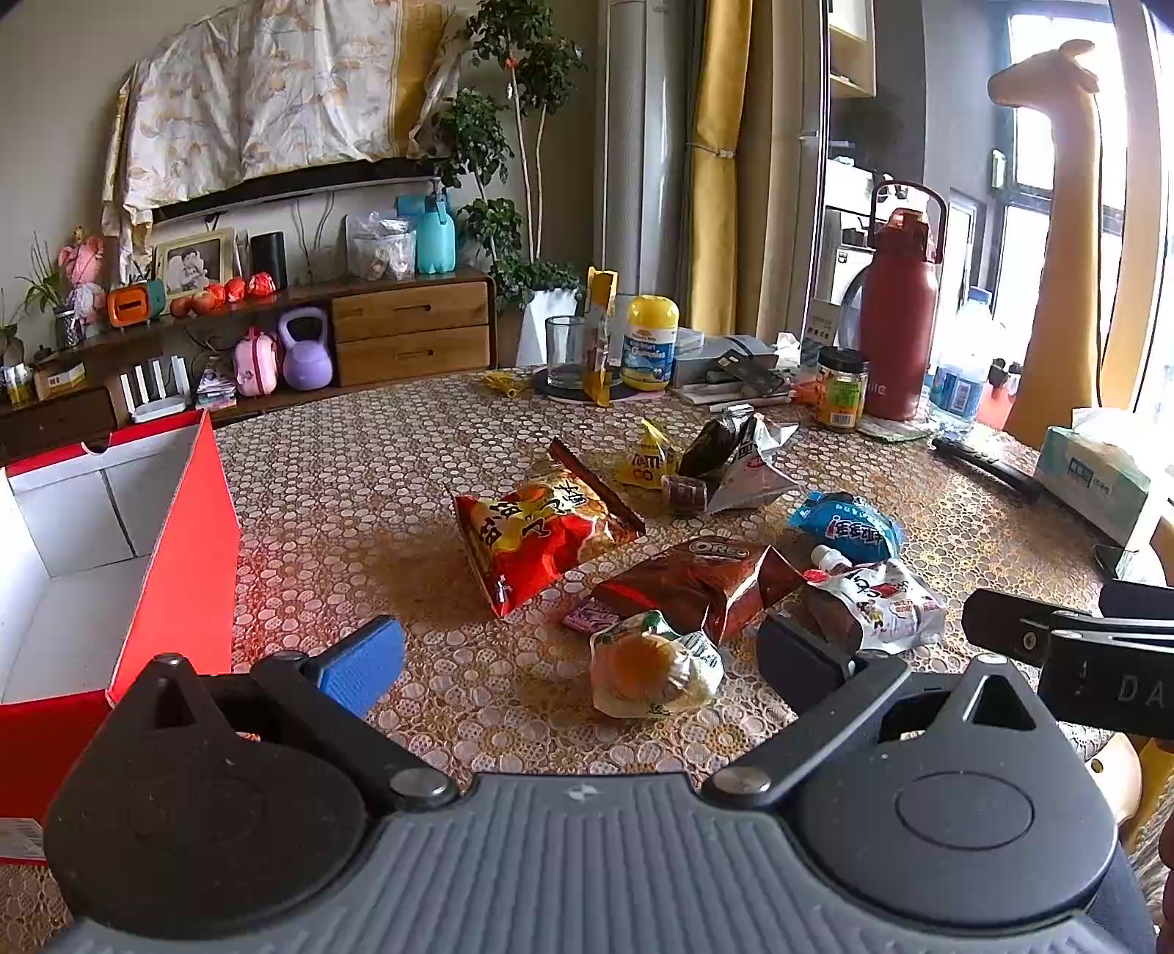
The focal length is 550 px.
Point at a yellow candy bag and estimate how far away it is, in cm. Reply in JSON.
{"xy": [654, 459], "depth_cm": 43.7}
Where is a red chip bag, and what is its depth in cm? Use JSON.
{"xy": [564, 518], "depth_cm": 32.0}
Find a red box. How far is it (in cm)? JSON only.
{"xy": [119, 544], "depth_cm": 31.6}
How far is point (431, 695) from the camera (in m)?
0.257
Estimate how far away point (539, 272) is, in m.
1.673
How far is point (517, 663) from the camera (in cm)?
28.0
